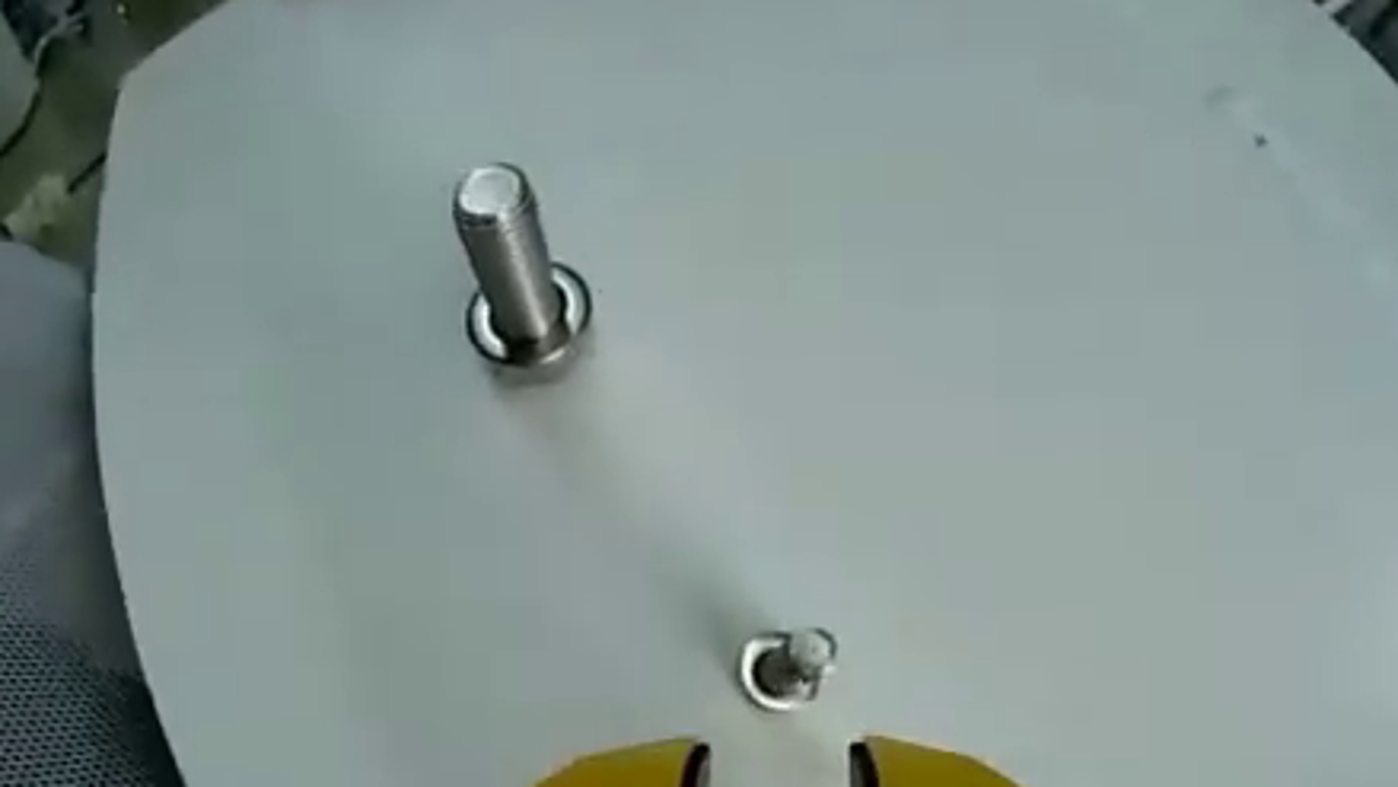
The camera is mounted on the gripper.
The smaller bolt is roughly 24 mm across.
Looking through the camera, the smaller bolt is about 167 mm away.
